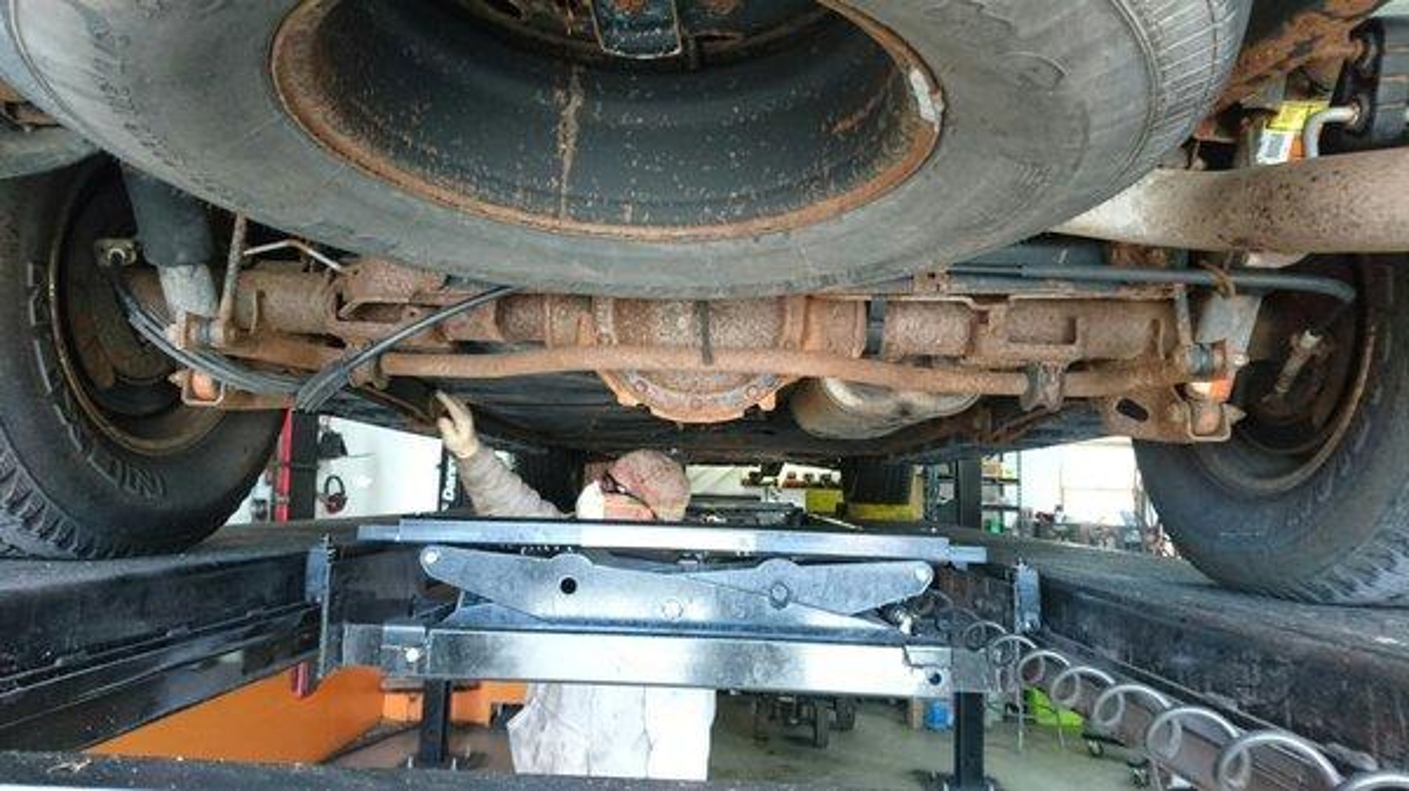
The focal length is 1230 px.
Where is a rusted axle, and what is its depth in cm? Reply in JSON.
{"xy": [797, 367], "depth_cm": 200.6}
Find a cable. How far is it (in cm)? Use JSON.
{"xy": [1165, 278], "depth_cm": 187.6}
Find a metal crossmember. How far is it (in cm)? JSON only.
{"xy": [672, 609], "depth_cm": 192.9}
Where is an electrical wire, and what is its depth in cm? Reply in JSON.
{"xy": [379, 348], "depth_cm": 202.0}
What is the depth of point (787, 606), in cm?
194.3
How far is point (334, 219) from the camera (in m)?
1.61
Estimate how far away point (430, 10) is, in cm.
167.2
